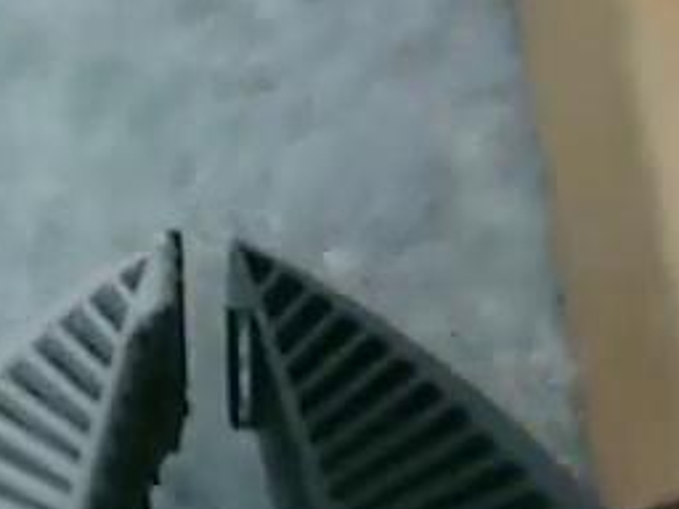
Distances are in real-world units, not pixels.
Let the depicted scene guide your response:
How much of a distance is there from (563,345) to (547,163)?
4.0 centimetres

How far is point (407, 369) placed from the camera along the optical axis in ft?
0.358

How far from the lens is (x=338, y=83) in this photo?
23.8cm

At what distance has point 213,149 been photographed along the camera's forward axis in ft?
0.726

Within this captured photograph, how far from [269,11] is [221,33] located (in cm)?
1.2

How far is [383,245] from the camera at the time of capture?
0.729 feet

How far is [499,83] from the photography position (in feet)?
0.821

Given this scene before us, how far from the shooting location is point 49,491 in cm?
9.3

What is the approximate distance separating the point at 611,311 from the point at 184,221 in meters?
0.077

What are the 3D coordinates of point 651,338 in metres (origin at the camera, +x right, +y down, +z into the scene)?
(0.051, 0.014, 0.200)

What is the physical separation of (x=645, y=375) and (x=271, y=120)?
0.083 meters

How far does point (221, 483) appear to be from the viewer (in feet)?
0.626

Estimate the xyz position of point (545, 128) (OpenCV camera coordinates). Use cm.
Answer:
(4.2, -2.6, 24.3)

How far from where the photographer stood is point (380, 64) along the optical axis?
24.4 centimetres

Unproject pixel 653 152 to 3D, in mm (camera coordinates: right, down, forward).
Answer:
(55, -18, 209)

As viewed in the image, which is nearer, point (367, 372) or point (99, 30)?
point (367, 372)

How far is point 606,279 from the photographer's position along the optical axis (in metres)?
0.215

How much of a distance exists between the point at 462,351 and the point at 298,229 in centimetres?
3.7

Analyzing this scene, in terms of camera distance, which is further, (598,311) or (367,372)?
(598,311)
